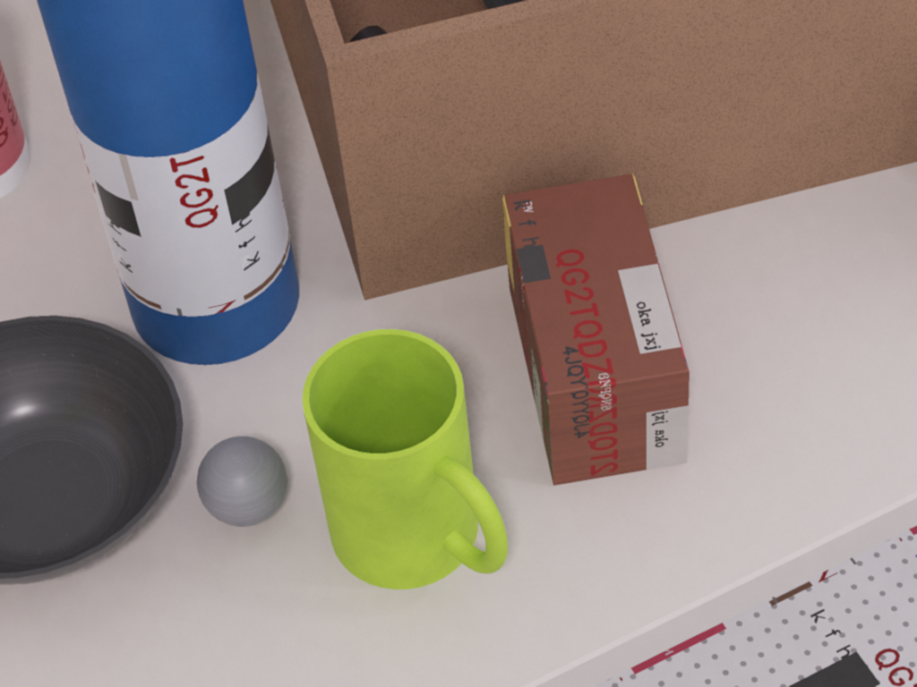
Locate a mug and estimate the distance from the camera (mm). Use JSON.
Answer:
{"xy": [407, 491], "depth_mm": 957}

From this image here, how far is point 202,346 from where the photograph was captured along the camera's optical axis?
1096mm

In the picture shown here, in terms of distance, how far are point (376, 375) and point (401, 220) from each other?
116 mm

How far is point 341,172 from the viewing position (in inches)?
41.86

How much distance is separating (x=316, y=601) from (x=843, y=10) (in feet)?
1.239

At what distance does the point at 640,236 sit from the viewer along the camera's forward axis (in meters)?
1.044

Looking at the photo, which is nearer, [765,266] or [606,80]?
[606,80]

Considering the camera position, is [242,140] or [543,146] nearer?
[242,140]

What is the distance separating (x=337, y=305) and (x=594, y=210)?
0.501 feet

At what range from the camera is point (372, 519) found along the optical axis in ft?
3.198

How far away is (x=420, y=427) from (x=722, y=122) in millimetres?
221

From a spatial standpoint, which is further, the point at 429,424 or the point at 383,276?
the point at 383,276

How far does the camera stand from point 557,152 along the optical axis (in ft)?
3.541

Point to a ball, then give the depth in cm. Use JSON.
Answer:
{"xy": [242, 481], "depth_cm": 101.6}

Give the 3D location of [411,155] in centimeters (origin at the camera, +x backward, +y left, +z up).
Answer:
(-105.3, 2.3, 9.0)

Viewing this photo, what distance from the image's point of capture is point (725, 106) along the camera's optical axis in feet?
3.564

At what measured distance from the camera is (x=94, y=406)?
1.082 metres

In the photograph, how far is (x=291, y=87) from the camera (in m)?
1.225

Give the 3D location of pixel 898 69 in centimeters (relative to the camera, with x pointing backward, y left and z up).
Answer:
(-109.9, -22.0, 13.7)
